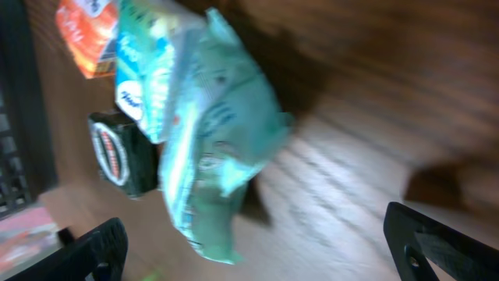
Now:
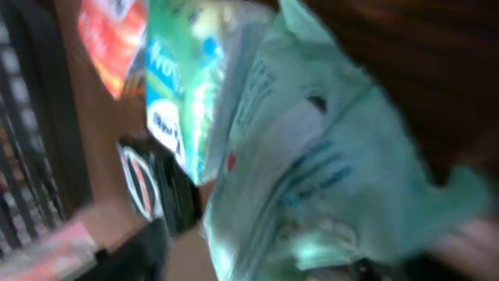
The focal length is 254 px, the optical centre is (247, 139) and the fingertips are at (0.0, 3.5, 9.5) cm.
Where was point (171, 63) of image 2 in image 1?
[137, 53]
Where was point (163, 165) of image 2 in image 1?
[129, 135]
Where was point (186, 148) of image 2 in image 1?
[148, 115]
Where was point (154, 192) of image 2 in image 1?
[122, 158]
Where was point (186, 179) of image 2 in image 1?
[147, 144]
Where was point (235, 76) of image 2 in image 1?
[180, 64]
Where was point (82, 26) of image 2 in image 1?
[60, 18]
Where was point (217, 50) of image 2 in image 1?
[167, 46]
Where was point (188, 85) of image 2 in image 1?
[147, 69]
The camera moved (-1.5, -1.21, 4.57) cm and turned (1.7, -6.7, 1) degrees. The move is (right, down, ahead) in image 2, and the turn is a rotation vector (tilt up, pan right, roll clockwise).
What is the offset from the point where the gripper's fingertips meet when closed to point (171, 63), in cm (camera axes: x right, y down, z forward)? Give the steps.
Match in image 1: (137, 53)
Lens distortion: small
With the camera's turn undone = (137, 53) rotated by (-1.7, 6.7, -1) degrees = (170, 66)
Shift in y = 66 - 63 = 3 px, too small to triangulate
Depth: about 9.6 cm
Right of the camera = (x - centre x) * depth / focal length = (171 - 247) * 9.6 / 254 = -2.9 cm
Down from the camera = (y - centre y) * depth / focal length = (63 - 139) * 9.6 / 254 = -2.9 cm
Offset = (right, down, depth) - fingertips = (-2.9, -2.9, 9.6) - (0.0, 3.5, 9.5) = (-2.9, -6.4, 0.1) cm
Between the fingers? no
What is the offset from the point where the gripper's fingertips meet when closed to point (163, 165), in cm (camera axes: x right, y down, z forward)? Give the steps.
Match in image 1: (129, 135)
Lens distortion: small
With the camera's turn undone = (129, 135) rotated by (-1.7, 6.7, -1) degrees = (163, 144)
Shift in y = 144 - 165 = -21 px
Pixels from centre = 144 - 139 = 5 px
Depth = (focal length * move down - pixels from centre * move ahead) / shift = (254 * (-1.21) - 5 * 4.57) / (-21) = (-307.34 - 22.85) / (-21) = -330.19 / (-21) = 15.7 cm
Right of the camera = (x - centre x) * depth / focal length = (163 - 247) * 15.7 / 254 = -5.2 cm
Down from the camera = (y - centre y) * depth / focal length = (165 - 139) * 15.7 / 254 = 1.6 cm
Offset = (right, down, depth) - fingertips = (-5.2, 1.6, 15.7) - (0.0, 3.5, 9.5) = (-5.2, -1.9, 6.2) cm
Between the fingers? no
